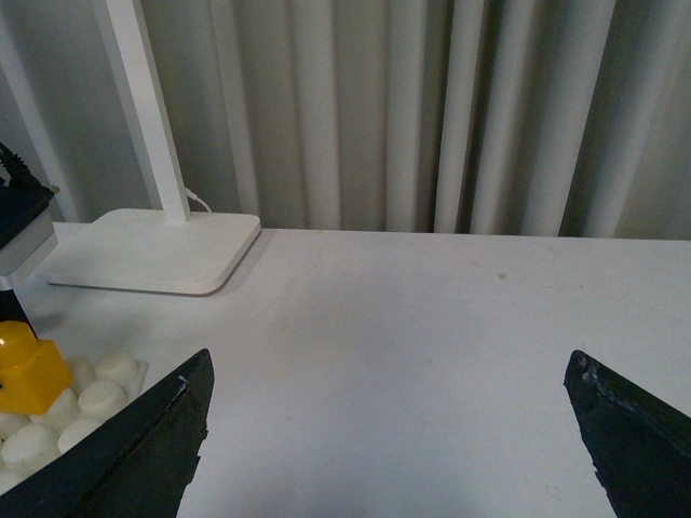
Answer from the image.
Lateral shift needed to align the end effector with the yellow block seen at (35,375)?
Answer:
194mm to the left.
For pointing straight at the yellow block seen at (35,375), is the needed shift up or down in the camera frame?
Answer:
Down.
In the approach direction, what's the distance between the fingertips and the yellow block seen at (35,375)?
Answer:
110mm.
